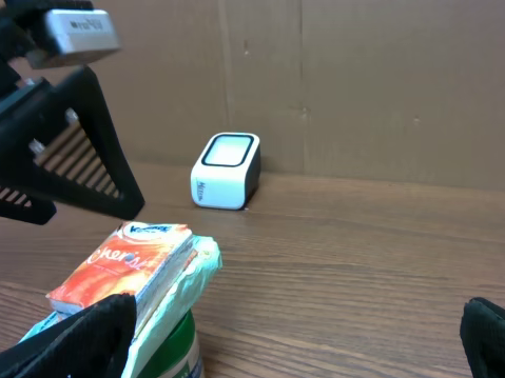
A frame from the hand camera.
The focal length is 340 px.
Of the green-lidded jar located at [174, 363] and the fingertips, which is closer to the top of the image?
the fingertips

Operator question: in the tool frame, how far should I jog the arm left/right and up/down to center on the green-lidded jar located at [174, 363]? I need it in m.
left: 0.079 m, down: 0.118 m

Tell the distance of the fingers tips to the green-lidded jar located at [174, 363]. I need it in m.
~0.161 m

